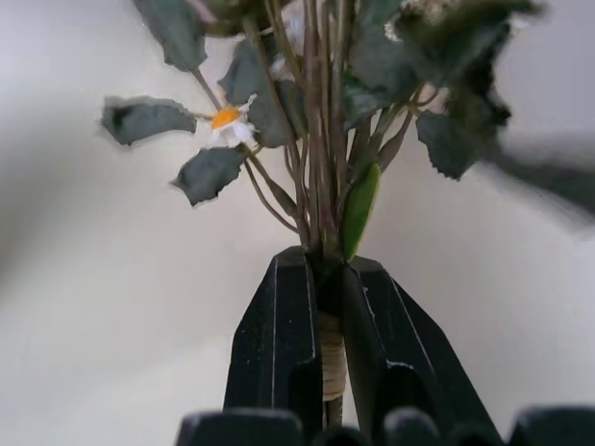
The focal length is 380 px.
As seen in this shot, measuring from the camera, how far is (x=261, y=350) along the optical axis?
62 millimetres

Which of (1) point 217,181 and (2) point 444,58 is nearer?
(2) point 444,58

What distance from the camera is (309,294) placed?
0.236ft

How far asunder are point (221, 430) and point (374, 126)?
0.246 feet

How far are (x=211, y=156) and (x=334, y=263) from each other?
0.041 m

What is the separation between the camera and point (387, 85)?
0.276ft

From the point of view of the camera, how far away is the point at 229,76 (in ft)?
0.321

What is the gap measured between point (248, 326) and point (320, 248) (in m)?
0.030

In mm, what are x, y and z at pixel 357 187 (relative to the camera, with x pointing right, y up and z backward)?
(14, 8, -91)

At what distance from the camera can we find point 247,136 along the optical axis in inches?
3.80

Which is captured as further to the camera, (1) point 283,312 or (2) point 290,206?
(2) point 290,206

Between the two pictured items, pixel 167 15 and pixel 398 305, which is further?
pixel 167 15

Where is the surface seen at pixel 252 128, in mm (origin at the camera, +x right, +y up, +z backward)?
(-12, 24, -97)

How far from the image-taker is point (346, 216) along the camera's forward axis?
91 millimetres

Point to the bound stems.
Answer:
(333, 350)

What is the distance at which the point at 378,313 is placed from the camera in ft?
0.226

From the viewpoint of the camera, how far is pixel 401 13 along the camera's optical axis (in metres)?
0.079
